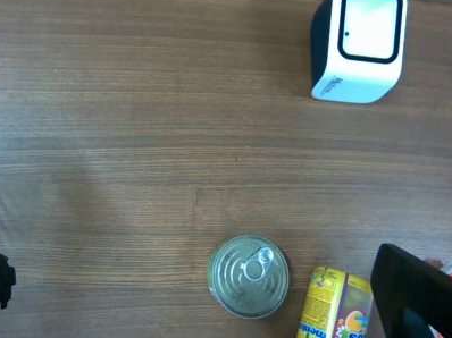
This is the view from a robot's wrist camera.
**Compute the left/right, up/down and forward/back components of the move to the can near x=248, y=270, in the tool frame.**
right: 5.7cm, then down: 19.8cm, then forward: 18.7cm

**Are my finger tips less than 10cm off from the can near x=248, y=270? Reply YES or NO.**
NO

